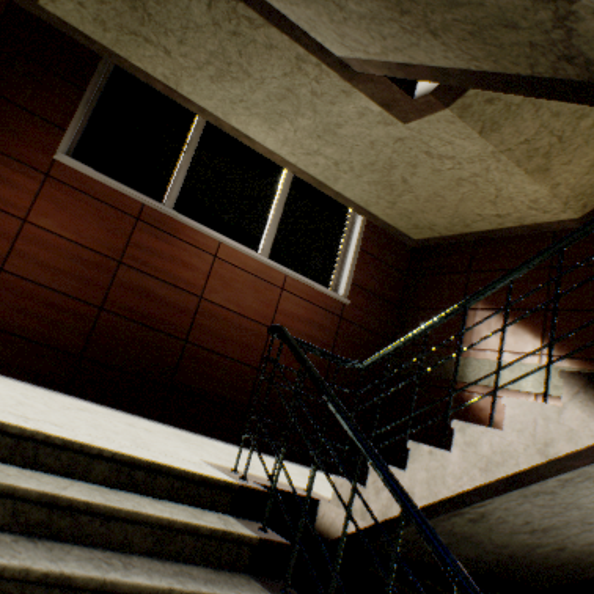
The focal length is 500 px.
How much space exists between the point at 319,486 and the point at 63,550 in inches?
109

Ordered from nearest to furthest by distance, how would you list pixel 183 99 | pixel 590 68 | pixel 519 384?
pixel 590 68 → pixel 183 99 → pixel 519 384

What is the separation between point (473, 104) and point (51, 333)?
4.37 meters

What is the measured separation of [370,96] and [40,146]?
318 centimetres

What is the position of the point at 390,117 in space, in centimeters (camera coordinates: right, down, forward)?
(86, -173, 474)

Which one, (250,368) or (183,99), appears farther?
(250,368)

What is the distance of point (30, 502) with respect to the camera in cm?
210

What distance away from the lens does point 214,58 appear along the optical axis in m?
4.46

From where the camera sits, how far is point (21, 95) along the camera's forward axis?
434 centimetres

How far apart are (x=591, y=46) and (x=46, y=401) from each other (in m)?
3.76

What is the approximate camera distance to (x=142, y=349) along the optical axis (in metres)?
5.12

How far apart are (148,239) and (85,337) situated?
1175 mm

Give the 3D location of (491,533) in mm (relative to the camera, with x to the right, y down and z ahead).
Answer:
(1181, 1452, 3615)

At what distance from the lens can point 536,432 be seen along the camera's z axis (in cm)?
279

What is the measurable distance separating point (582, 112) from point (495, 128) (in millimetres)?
736

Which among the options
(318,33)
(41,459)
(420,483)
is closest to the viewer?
(41,459)

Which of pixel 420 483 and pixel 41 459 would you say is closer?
pixel 41 459

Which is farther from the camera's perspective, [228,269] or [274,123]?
[228,269]

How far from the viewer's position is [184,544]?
8.33ft

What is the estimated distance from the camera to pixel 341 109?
4788 mm

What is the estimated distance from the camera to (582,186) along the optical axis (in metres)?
5.38

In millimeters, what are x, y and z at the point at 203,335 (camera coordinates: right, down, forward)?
(-1062, 399, 5562)

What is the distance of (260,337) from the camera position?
19.8ft
